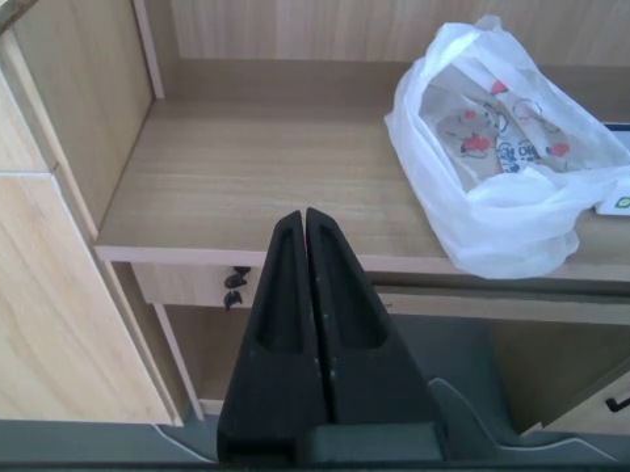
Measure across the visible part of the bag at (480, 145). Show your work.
Real span ~ 27.0 cm
Endpoints: (408, 72), (578, 244)
Apparent span = sqrt((578 - 408)**2 + (244 - 72)**2) = 242 px
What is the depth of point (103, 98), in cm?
46.4
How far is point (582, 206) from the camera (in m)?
0.41
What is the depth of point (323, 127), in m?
0.58
